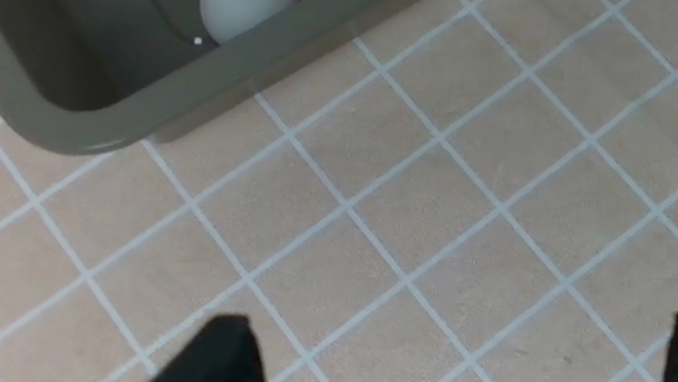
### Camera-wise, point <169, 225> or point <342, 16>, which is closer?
point <342, 16>

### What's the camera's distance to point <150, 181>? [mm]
460

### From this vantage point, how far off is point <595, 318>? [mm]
425

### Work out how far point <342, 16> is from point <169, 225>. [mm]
125

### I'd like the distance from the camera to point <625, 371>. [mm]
418

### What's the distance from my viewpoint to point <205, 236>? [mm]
450

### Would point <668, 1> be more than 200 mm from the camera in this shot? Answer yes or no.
Yes

